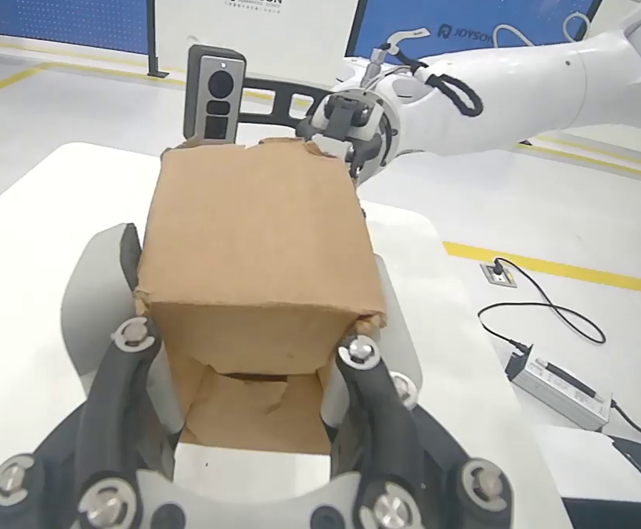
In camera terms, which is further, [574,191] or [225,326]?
[574,191]

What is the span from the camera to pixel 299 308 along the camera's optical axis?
9.5 centimetres

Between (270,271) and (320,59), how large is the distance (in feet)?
9.78

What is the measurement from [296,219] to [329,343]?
0.04 m

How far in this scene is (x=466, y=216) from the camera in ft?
6.68

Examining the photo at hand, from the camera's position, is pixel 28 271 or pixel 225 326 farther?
pixel 28 271

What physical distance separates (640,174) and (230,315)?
3.95 meters

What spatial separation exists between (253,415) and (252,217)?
6.3cm

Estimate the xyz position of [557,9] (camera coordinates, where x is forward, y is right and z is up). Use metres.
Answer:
(2.551, 1.526, 1.634)

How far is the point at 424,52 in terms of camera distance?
2671mm

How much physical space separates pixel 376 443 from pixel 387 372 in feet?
0.06

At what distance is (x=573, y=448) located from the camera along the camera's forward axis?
0.68 m

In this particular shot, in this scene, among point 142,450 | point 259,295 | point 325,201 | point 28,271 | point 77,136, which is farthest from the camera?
point 77,136

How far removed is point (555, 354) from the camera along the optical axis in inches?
55.14

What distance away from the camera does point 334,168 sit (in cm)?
12.7

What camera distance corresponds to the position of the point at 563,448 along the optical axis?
2.217 ft

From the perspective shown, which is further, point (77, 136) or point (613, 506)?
point (77, 136)

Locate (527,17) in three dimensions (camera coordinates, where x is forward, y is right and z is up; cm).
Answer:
(257.7, 134.8, 160.2)

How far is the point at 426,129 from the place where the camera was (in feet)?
1.06

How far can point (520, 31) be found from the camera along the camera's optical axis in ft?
8.52

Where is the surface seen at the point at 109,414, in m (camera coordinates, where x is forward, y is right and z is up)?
(0.067, -0.041, -0.030)

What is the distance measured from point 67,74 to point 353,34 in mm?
2026

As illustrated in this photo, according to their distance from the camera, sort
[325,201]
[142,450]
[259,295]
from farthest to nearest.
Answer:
[325,201]
[259,295]
[142,450]
